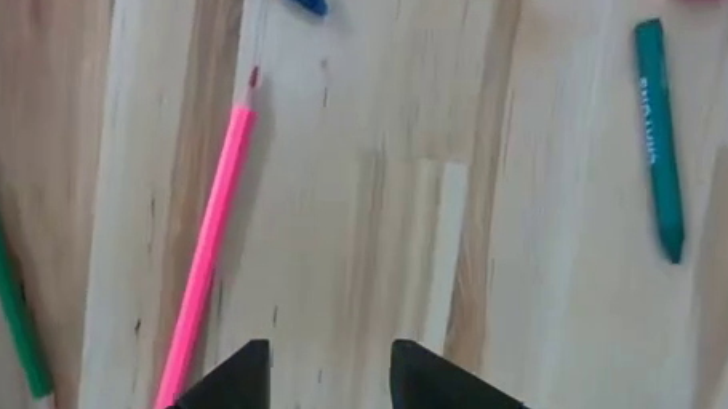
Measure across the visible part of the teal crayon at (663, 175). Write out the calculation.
True size ~ 8.9 cm
Edge pixels: (646, 21), (673, 263)
Apparent size = sqrt((673 - 646)**2 + (263 - 21)**2) = 244 px
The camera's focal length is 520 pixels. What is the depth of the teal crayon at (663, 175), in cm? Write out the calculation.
Depth = focal length * true size / apparent size = 520 * 8.9 / 244 = 19.0 cm
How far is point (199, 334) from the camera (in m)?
0.189
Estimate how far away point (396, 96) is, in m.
0.186
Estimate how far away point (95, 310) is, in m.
0.187
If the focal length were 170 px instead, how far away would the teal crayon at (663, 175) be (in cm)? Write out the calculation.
Depth = focal length * true size / apparent size = 170 * 8.9 / 244 = 6.2 cm
